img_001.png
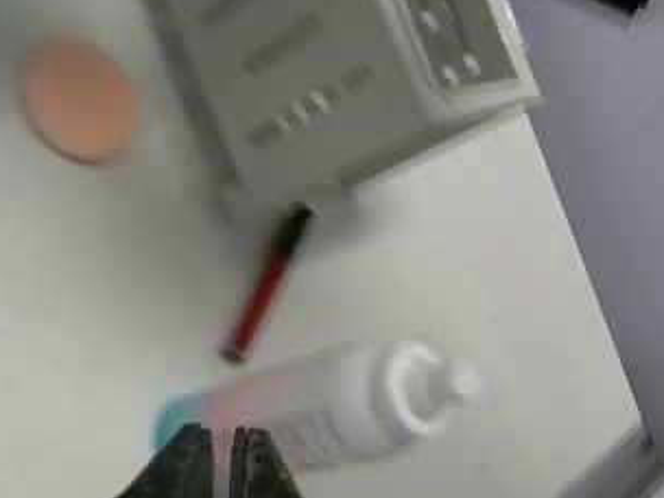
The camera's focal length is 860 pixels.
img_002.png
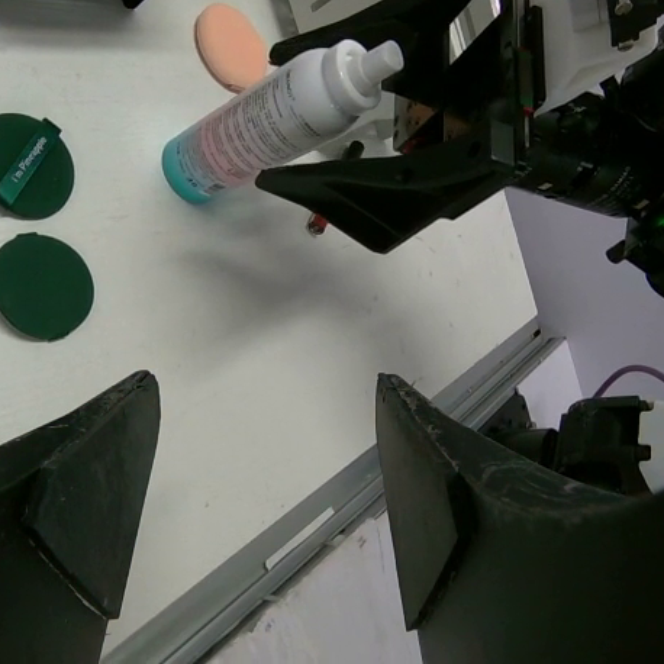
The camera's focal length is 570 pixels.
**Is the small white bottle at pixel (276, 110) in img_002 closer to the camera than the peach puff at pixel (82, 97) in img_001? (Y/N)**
Y.

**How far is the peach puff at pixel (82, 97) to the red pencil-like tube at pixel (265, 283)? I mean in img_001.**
Approximately 127 mm.

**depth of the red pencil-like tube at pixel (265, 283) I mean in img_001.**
Approximately 441 mm.

